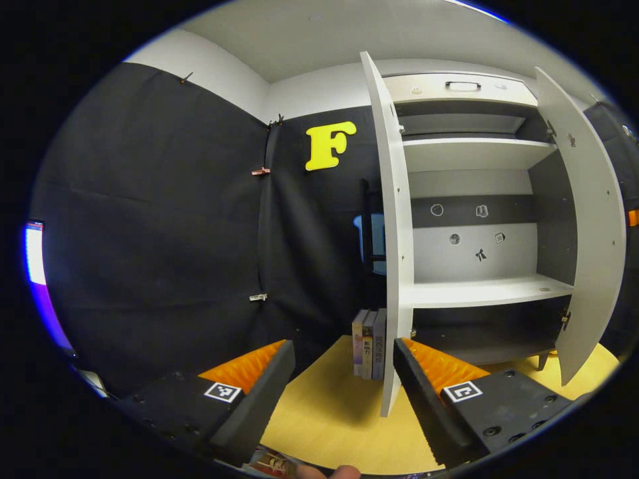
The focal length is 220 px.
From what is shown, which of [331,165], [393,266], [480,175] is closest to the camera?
[393,266]

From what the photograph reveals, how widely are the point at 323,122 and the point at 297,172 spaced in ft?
1.30

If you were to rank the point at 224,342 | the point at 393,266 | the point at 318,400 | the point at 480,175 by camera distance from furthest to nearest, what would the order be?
the point at 224,342 > the point at 480,175 > the point at 318,400 > the point at 393,266

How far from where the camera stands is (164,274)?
1.974ft

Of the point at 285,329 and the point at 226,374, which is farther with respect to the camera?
the point at 285,329

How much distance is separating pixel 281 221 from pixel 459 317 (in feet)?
3.15

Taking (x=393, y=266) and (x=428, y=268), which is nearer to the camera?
(x=393, y=266)

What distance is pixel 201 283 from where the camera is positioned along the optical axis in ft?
2.44

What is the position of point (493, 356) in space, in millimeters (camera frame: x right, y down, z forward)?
(465, 373, 348)

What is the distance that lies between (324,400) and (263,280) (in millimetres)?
735

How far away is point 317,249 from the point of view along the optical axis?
1050 mm

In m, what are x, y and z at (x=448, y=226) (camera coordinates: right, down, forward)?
(0.445, -0.053, 0.638)

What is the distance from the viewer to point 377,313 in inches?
26.18

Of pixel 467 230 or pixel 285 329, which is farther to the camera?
pixel 285 329

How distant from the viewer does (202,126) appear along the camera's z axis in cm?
70.9

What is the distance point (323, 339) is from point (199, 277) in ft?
2.40

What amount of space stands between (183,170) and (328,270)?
0.83 metres

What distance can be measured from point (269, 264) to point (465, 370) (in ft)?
3.48

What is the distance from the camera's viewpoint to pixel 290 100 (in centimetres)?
129.0

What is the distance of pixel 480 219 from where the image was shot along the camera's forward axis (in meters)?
0.58

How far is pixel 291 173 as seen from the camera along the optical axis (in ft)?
3.64

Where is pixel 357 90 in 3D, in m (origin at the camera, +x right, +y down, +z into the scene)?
(0.211, -1.134, 1.073)

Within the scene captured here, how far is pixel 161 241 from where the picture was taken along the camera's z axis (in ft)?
1.97
